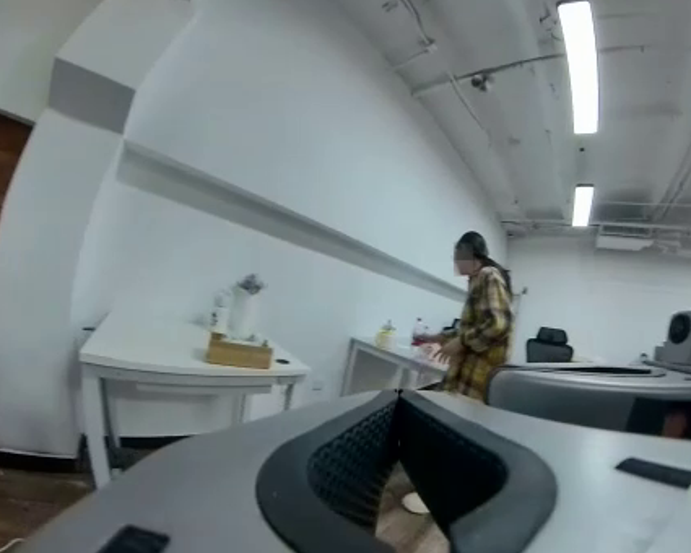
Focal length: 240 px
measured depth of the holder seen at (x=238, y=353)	0.83 meters
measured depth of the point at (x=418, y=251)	2.25 meters
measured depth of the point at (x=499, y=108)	1.98 meters
